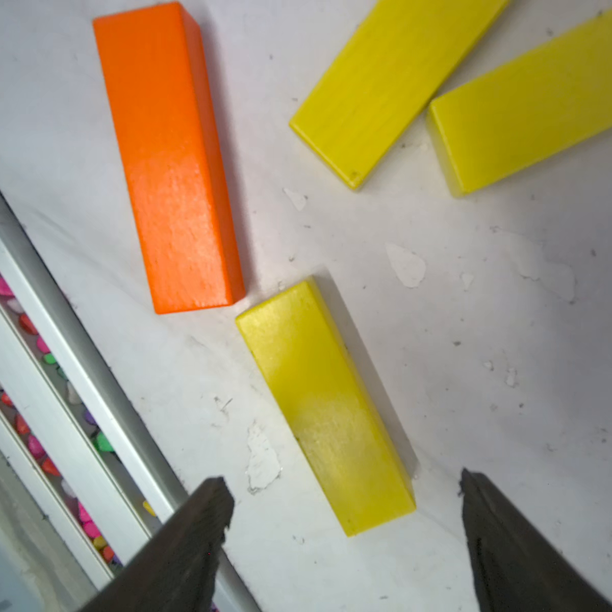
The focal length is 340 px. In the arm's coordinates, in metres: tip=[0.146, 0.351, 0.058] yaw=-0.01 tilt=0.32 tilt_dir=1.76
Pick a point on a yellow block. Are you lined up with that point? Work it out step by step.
Yellow block: pixel (323, 403)
Spot straight below the gripper: (349, 436)
Gap right in the picture: about -0.009 m
Gap up in the picture: about 0.012 m
Picture right, in the arm's axes = (cos(yaw), sin(yaw)) = (cos(-0.01), sin(-0.01)) = (1.000, -0.010)
Picture up, in the arm's axes = (-sin(yaw), cos(yaw)) = (0.010, 1.000)
Move = gap right * picture right + gap up * picture up = -0.009 * (1.000, -0.010) + 0.012 * (0.010, 1.000) = (-0.009, 0.012) m
Goal = tip + move = (0.146, 0.351) + (-0.009, 0.012) = (0.137, 0.363) m
Distance to move = sqrt((-0.009)^2 + 0.012^2) = 0.015 m
Lined up (within 0.02 m)? 0.015 < 0.02, so yes
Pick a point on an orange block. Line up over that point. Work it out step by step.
Orange block: pixel (170, 158)
Spot straight below the gripper: (349, 436)
Gap right in the picture: about -0.061 m
Gap up in the picture: about 0.090 m
Picture right, in the arm's axes = (cos(yaw), sin(yaw)) = (cos(-0.01), sin(-0.01)) = (1.000, -0.010)
Picture up, in the arm's axes = (-sin(yaw), cos(yaw)) = (0.010, 1.000)
Move = gap right * picture right + gap up * picture up = -0.061 * (1.000, -0.010) + 0.090 * (0.010, 1.000) = (-0.060, 0.091) m
Goal = tip + move = (0.146, 0.351) + (-0.060, 0.091) = (0.086, 0.442) m
Distance to move = sqrt((-0.060)^2 + 0.091^2) = 0.109 m
Lined up before the move (within 0.02 m)? 0.109 >= 0.02, so no
